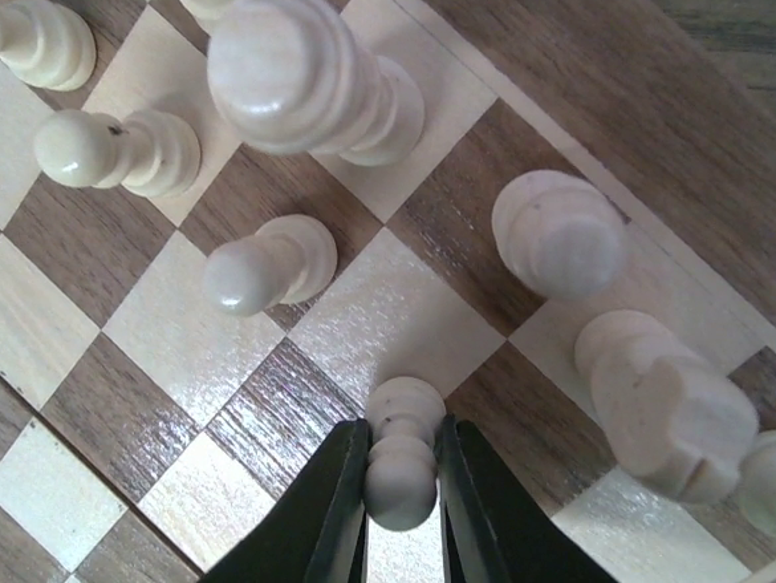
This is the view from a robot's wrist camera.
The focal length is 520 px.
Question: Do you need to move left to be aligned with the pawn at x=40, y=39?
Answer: yep

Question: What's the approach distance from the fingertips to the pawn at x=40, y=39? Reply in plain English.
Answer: Looking down the gripper's axis, the fingertips are behind the pawn at x=40, y=39 by 0.026 m.

